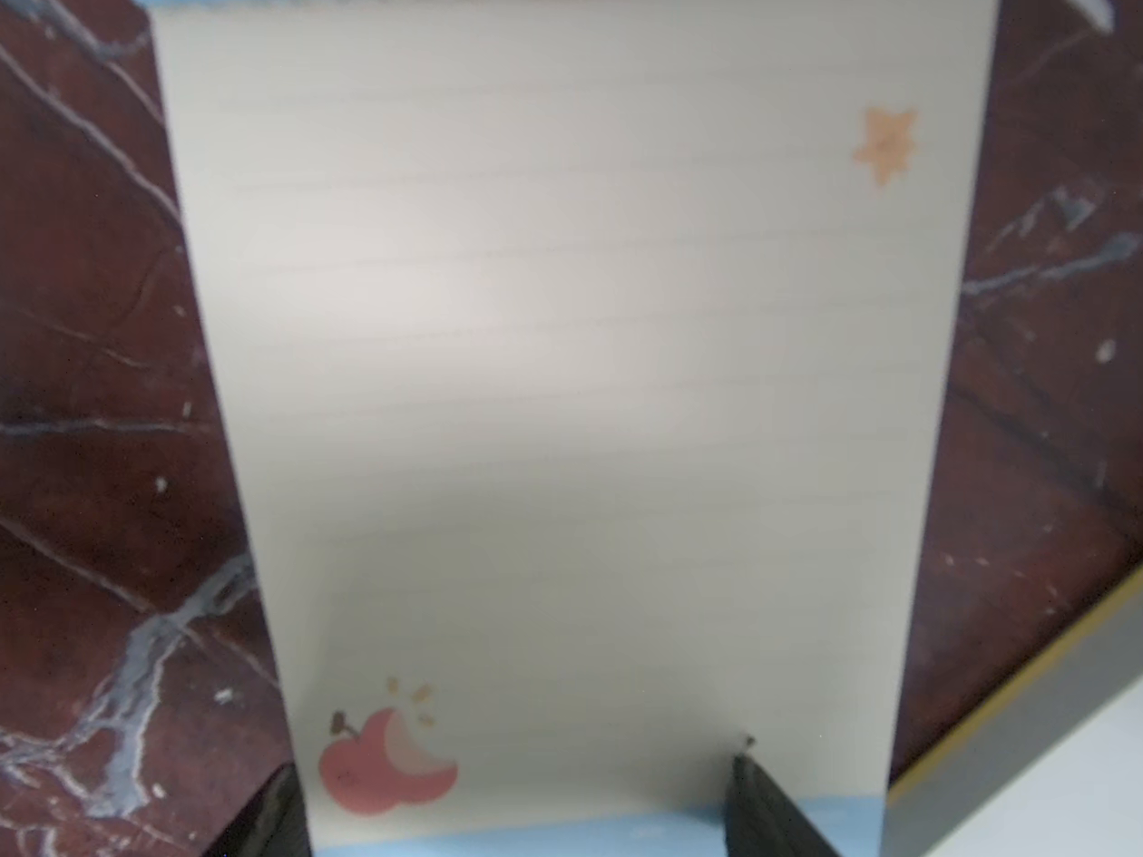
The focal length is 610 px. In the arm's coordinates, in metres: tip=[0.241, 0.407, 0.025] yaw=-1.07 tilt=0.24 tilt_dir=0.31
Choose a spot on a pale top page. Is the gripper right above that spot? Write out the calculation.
Pale top page: at (579, 301)
Going straight down, the gripper lands at: (517, 794)
Error right in the image ~ 0.007 m
Error up in the image ~ 0.070 m
Image right, in the arm's axes = (cos(yaw), sin(yaw)) = (cos(-1.07), sin(-1.07)) = (0.480, -0.877)
Image up, in the arm's axes = (-sin(yaw), cos(yaw)) = (0.877, 0.480)
Move = error right * image right + error up * image up = 0.007 * (0.480, -0.877) + 0.070 * (0.877, 0.480) = (0.065, 0.027) m
Target = tip + move = (0.241, 0.407) + (0.065, 0.027) = (0.306, 0.434) m
Length of the move = sqrt(0.065**2 + 0.027**2) = 0.070 m
Lined up (within 0.02 m)? 0.070 >= 0.02, so no
